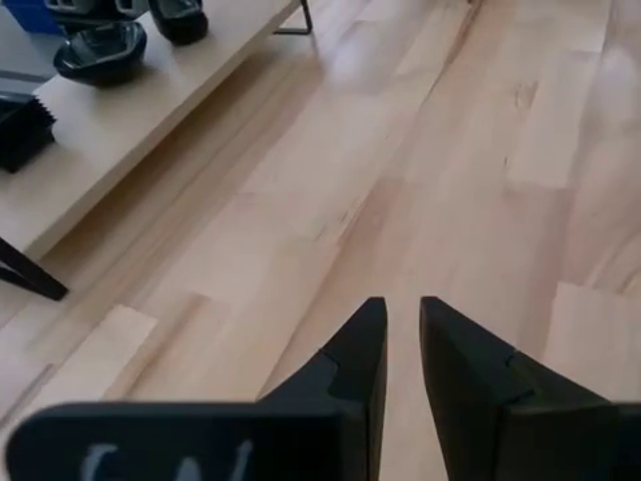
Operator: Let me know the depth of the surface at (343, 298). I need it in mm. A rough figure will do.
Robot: 276 mm
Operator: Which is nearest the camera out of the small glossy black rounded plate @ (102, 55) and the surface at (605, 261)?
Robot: the surface at (605, 261)
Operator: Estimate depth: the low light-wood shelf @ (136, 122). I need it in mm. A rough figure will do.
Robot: 389 mm
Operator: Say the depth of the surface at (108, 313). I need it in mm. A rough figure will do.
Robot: 317 mm
